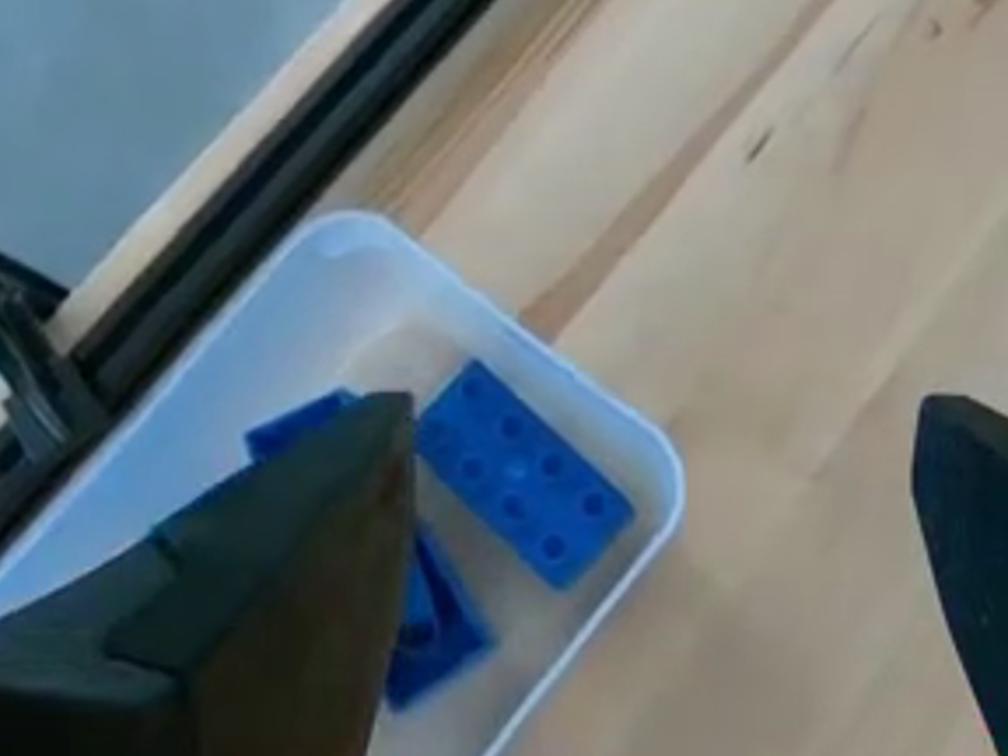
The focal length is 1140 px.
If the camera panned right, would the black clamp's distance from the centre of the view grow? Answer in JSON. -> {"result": "yes"}
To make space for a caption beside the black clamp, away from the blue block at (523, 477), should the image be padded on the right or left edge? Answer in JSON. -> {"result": "left"}
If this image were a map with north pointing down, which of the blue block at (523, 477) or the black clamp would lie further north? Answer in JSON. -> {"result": "the blue block"}
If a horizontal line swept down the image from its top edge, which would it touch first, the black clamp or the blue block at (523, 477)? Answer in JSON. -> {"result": "the black clamp"}
